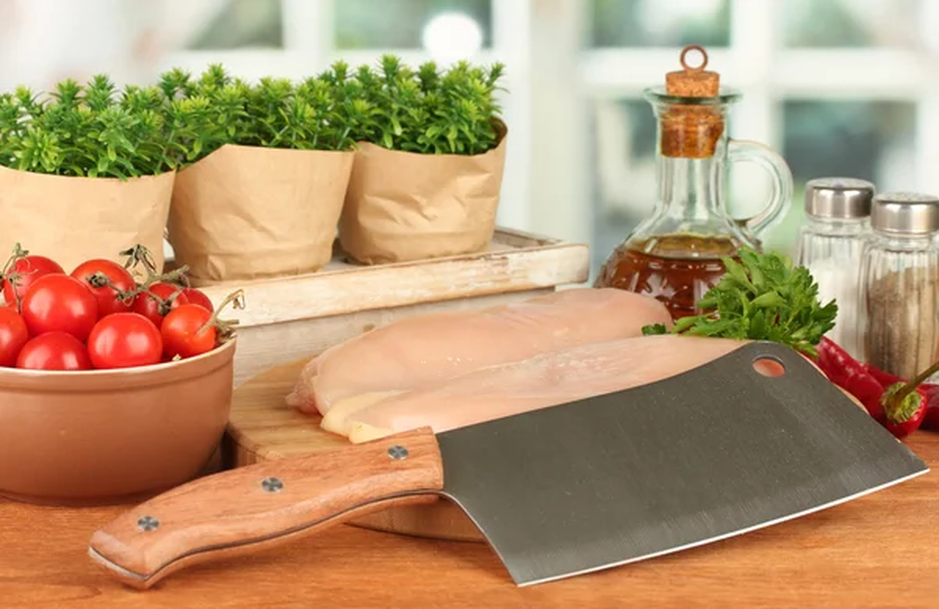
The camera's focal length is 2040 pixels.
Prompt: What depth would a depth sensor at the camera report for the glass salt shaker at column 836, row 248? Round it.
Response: 92cm

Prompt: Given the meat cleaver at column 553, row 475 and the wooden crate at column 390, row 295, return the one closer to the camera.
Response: The meat cleaver

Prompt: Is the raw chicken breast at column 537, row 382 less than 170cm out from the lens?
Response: Yes

